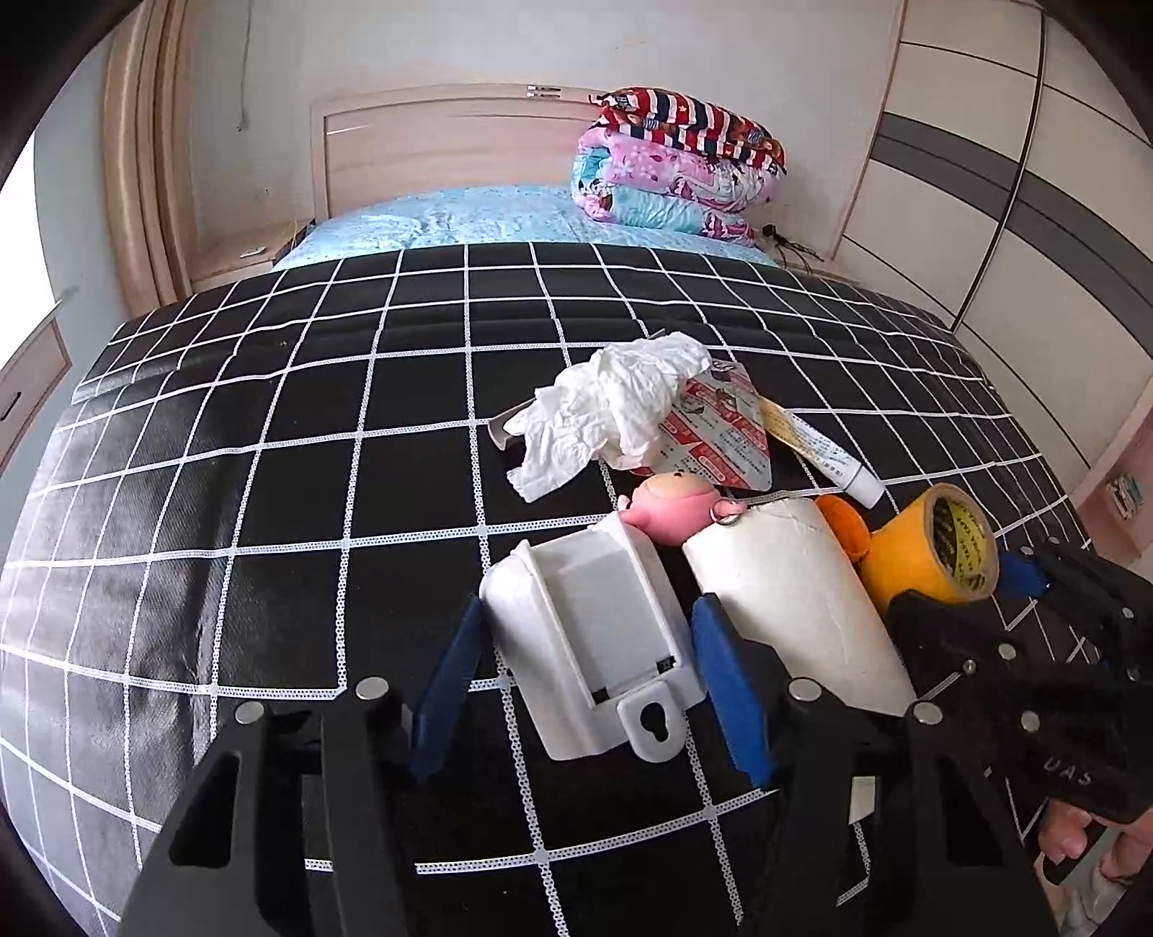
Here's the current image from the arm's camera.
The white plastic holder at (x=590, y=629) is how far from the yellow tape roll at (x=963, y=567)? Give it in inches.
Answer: 5.7 in
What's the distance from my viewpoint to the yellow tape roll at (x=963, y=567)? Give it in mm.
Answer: 123 mm
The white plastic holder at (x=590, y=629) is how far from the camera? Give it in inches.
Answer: 4.2 in
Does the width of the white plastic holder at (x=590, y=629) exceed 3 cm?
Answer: yes
